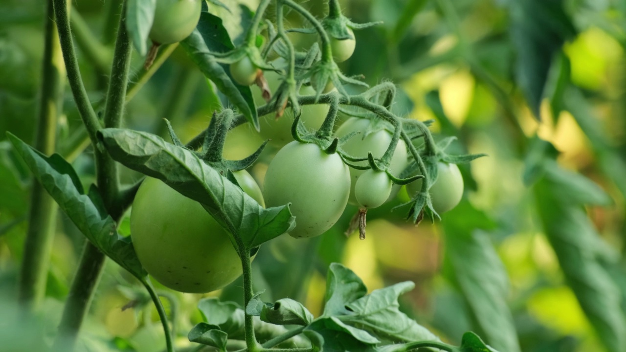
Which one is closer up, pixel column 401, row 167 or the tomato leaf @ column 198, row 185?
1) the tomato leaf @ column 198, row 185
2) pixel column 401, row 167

1)

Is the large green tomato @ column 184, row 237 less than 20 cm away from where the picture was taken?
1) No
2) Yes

1)

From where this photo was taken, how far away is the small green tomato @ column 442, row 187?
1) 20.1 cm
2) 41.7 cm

2)

